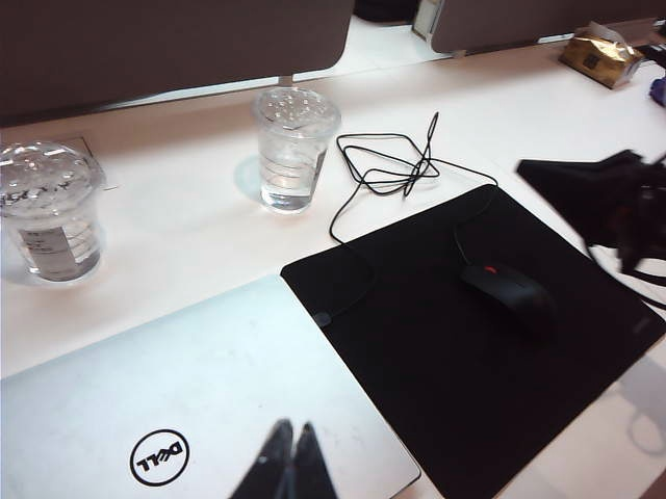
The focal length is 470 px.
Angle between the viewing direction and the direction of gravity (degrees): 44
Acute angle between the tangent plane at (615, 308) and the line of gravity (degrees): 89
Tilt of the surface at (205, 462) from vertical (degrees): 89
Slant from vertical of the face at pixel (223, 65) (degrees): 3
